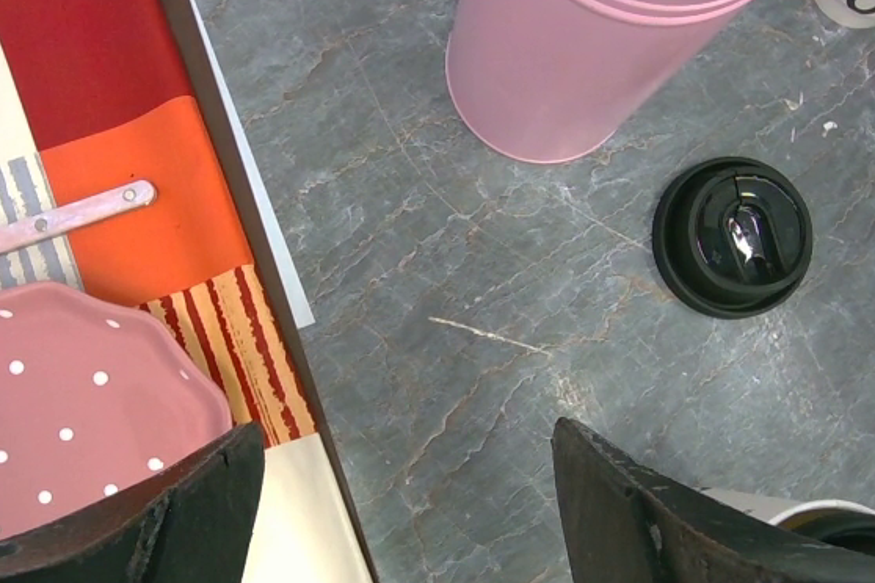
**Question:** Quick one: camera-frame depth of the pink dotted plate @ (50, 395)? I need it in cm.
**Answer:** 30.3 cm.

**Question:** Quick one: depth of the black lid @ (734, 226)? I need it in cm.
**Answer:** 32.3 cm.

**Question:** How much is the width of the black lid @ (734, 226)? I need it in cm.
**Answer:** 8.3 cm.

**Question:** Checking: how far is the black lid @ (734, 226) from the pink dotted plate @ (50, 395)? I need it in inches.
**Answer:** 14.2 in.

